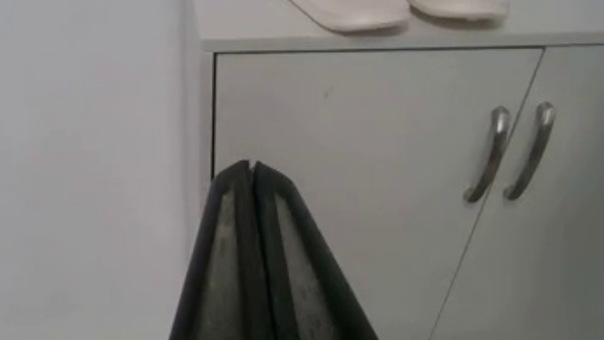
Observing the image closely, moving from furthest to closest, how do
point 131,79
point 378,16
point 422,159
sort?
1. point 131,79
2. point 422,159
3. point 378,16

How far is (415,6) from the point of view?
41.4 cm

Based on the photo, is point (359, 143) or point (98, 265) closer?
point (359, 143)

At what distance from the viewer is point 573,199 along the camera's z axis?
0.515 metres

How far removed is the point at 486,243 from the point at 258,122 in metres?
0.249

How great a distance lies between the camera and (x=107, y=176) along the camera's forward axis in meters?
0.671

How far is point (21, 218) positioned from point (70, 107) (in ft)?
0.572

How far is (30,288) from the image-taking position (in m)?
0.738

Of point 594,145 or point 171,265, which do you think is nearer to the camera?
point 594,145

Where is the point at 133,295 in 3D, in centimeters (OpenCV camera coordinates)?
(-24.5, 18.2, 79.0)

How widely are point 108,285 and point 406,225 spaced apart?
468mm

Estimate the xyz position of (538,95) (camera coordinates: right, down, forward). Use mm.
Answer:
(166, -53, 443)

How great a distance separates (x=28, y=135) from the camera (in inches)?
24.31

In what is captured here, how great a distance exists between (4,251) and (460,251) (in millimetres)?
557

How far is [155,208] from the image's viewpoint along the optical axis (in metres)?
0.711

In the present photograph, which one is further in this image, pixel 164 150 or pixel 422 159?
pixel 164 150

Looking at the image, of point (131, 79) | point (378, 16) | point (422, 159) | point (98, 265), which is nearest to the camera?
point (378, 16)

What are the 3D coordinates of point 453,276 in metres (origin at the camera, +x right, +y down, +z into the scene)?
(0.134, 0.097, 0.539)

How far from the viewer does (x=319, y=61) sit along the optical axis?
379 millimetres

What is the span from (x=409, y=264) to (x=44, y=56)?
0.424m

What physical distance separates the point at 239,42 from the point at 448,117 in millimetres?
168

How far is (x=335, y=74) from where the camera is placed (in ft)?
1.270

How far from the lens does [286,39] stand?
1.193 ft
